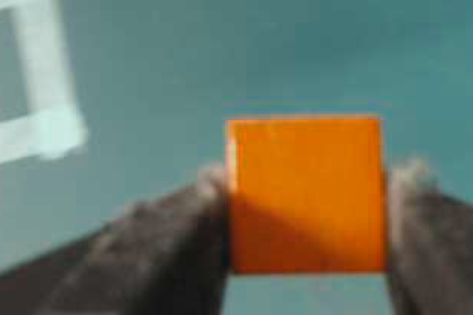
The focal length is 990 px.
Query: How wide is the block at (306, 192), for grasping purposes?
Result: 24 mm.
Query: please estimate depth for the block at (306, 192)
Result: 152 mm.
